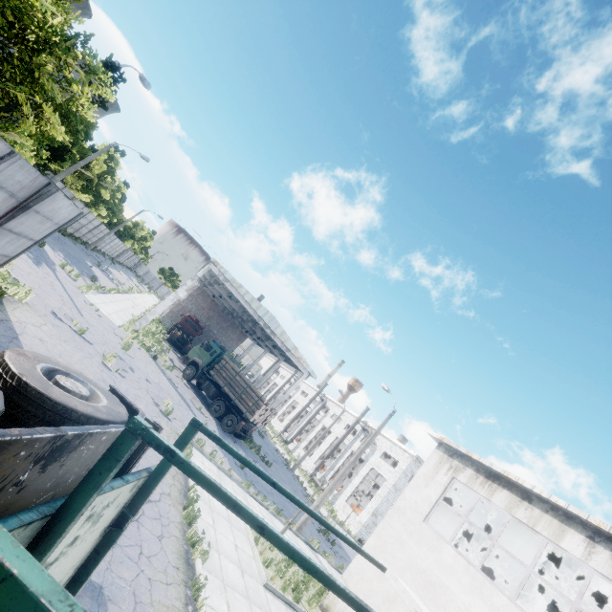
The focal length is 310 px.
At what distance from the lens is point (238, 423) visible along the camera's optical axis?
22.0m

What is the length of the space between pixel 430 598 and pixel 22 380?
42.7 feet

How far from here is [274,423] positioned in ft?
200

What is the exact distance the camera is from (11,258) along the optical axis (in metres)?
11.0

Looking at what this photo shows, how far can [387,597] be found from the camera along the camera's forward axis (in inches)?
414

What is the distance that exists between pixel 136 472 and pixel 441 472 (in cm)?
1313

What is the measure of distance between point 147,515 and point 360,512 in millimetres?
38121

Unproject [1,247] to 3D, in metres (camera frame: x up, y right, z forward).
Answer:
(1.90, -9.86, 9.91)

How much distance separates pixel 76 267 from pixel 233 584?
26.3 metres

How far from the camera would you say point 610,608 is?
1446cm

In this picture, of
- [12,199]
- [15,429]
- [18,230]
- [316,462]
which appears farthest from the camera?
[316,462]

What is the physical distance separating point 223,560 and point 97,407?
8555mm

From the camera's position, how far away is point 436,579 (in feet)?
33.0

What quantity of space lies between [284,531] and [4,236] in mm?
13957

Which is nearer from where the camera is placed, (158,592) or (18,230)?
(158,592)

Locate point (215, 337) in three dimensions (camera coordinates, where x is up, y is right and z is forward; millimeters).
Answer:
(-4640, -13492, 45688)

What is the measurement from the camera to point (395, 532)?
472 inches

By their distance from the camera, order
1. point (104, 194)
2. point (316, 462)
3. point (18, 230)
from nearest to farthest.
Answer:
point (18, 230)
point (104, 194)
point (316, 462)

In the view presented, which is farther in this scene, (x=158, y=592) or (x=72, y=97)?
(x=72, y=97)

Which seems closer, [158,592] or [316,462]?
[158,592]

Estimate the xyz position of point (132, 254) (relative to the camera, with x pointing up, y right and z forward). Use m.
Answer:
(12.31, -41.76, 73.62)

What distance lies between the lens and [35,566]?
75 cm

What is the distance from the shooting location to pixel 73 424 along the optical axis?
2598 mm
